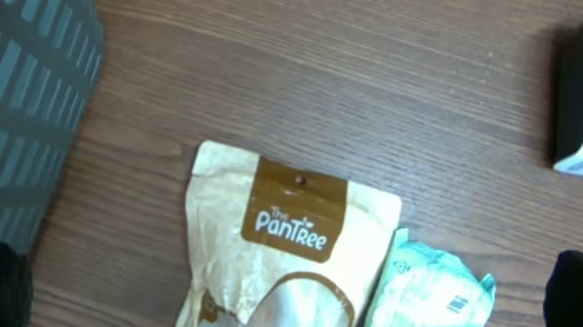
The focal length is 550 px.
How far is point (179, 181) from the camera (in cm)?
40.2
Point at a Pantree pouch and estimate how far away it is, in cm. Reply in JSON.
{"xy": [291, 226], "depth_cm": 36.8}
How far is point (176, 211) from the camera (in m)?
0.397
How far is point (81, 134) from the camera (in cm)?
40.5
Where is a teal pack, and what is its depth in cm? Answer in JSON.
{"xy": [433, 304], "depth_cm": 37.3}
